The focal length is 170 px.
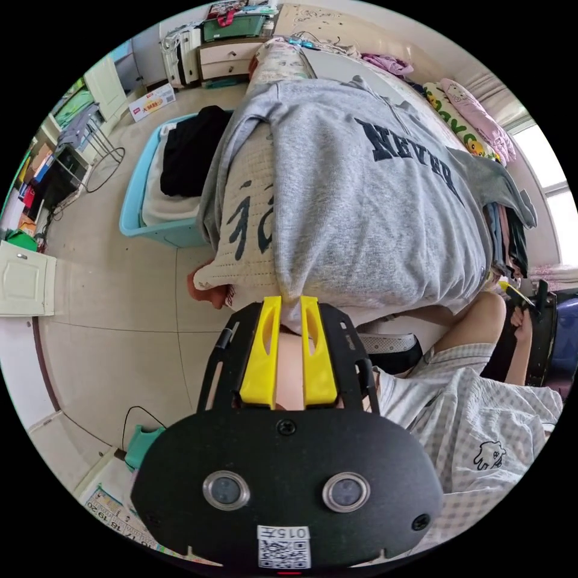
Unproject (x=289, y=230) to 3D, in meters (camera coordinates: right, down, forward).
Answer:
(-0.002, -0.060, 0.155)

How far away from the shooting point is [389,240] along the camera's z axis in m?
0.178

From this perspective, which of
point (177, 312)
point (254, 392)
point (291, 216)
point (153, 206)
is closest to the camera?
point (254, 392)

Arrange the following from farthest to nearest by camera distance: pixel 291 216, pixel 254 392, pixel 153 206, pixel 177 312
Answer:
pixel 177 312 > pixel 153 206 > pixel 291 216 > pixel 254 392

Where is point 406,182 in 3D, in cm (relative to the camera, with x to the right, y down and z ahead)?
(18.1, -17.7, 19.5)

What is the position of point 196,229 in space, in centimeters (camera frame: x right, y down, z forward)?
(-24.6, -16.6, 37.7)

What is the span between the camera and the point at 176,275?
0.579m

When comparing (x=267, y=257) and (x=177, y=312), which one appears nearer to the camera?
(x=267, y=257)

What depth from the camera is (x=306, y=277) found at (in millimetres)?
158

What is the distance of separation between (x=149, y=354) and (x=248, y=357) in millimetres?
770

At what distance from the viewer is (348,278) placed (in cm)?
17.0

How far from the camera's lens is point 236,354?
0.077m

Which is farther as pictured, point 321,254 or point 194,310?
point 194,310

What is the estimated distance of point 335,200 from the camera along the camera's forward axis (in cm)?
15.7

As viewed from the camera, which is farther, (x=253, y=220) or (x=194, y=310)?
(x=194, y=310)

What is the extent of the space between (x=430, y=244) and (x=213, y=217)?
41.7cm

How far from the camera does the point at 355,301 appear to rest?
0.188 m

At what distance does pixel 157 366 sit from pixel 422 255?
89.6cm

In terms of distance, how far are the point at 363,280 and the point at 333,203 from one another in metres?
0.088

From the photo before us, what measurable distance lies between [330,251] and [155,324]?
732 millimetres

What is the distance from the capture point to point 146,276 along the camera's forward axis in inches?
21.75

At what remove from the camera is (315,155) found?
167 millimetres

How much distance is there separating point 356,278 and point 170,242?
60.1 cm
